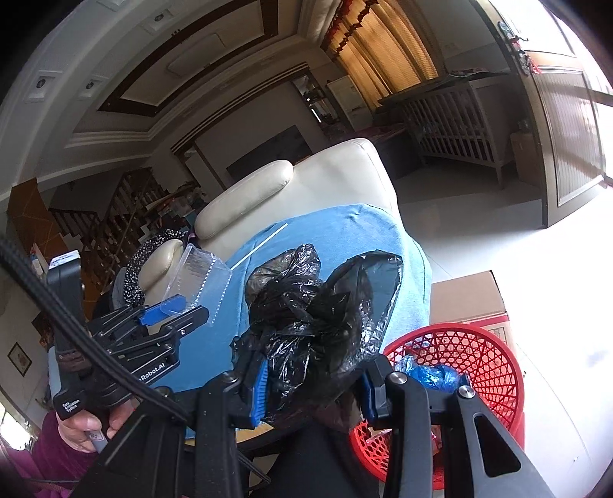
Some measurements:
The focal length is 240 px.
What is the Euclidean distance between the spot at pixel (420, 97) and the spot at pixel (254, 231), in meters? around 1.939 meters
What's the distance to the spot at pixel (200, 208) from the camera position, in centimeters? around 393.7 centimeters
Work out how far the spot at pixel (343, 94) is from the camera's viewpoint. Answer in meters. around 3.679 meters
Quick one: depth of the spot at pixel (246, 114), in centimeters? around 407.6 centimeters
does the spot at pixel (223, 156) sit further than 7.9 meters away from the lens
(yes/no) no
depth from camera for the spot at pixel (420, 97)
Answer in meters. around 1.540 meters
